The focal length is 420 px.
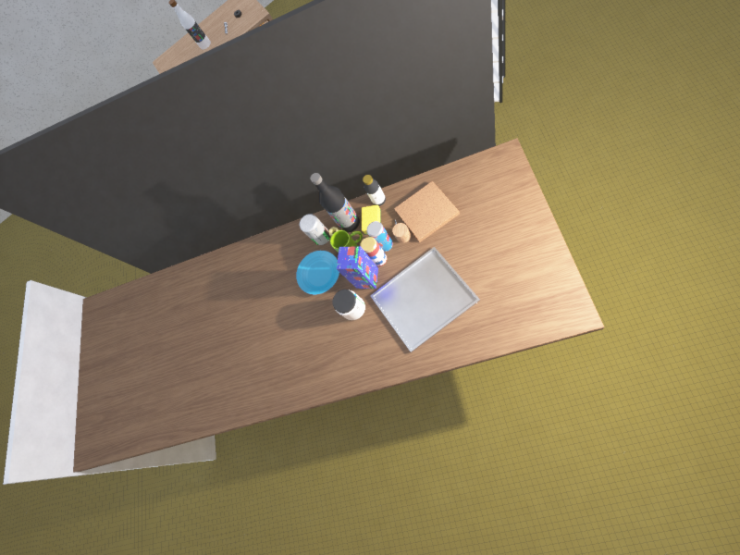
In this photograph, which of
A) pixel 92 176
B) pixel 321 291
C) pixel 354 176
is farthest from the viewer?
pixel 354 176

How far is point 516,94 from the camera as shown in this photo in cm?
240.8

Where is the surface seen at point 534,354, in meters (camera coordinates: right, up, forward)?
(0.760, -0.358, 1.932)

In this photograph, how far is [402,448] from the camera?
1968 millimetres

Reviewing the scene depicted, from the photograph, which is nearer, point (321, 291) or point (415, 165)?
point (321, 291)

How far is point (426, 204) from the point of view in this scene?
1397mm

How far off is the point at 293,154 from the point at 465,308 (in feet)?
2.971

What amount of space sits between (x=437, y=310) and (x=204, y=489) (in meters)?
1.728

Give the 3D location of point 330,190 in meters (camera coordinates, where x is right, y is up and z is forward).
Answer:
(-0.120, 0.267, 1.276)

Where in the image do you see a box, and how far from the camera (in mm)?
[357,267], 1206 mm

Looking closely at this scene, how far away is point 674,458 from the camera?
1.658 metres

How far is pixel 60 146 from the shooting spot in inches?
53.75

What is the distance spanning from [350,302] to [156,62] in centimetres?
176.2

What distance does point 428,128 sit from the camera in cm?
166.7

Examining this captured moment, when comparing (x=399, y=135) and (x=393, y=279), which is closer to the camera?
(x=393, y=279)

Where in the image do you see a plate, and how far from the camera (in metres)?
(317, 272), 1.456 metres

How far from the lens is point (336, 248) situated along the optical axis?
136.2 cm

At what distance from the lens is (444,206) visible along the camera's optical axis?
1375mm

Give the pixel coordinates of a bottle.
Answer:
(336,204)

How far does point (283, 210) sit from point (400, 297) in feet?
2.907
